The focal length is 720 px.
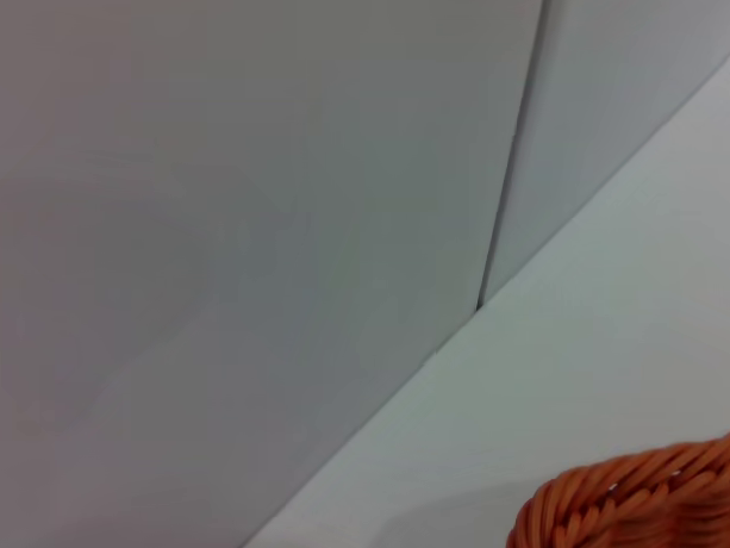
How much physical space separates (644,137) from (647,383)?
0.17 meters

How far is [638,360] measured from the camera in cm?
32.2

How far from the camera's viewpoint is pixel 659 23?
0.33m

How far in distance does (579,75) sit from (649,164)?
144 millimetres

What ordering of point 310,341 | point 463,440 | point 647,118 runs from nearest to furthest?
point 310,341, point 463,440, point 647,118

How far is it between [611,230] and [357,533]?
7.93 inches

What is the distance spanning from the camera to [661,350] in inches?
12.82

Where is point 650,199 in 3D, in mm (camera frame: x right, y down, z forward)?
(151, -40, 390)

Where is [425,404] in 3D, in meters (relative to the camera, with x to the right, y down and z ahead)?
(0.026, 0.056, 0.312)

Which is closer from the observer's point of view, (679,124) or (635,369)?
(635,369)

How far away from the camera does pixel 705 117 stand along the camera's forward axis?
439 mm

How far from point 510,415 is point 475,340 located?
0.04 m

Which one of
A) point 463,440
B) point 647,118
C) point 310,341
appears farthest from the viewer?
point 647,118

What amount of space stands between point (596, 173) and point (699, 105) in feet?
0.40

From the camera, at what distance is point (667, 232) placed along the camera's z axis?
0.37 metres

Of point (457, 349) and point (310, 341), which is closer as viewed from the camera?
point (310, 341)

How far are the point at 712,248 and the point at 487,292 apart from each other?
0.12 metres

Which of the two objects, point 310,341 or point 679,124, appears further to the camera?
point 679,124

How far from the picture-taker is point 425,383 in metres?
0.32

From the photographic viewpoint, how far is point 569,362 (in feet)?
1.06

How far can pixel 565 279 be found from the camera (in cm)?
35.3

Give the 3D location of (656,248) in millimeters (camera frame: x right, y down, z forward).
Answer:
(145, -13, 367)

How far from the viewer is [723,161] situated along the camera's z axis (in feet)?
1.35
